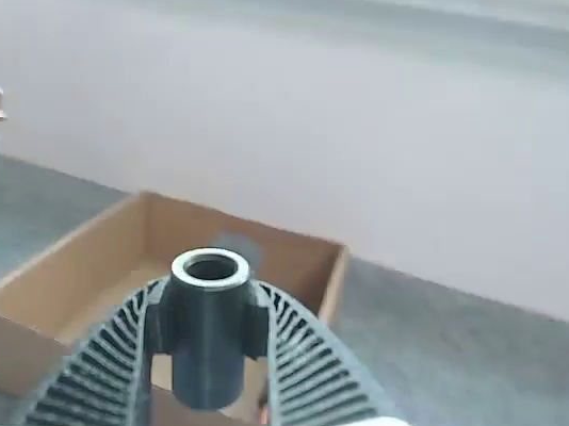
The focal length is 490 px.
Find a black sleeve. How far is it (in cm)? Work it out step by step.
Position in the image: (208, 320)
Opposite edges: (211, 248), (211, 409)
Size in the image = 409 - 248 = 161 px
Actual size ≈ 3.8 cm
Depth = focal length × actual size / size in the image = 490 × 3.8 / 161 = 11.6 cm
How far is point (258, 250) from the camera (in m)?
0.393
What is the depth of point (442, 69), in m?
0.407
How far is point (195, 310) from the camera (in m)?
0.107
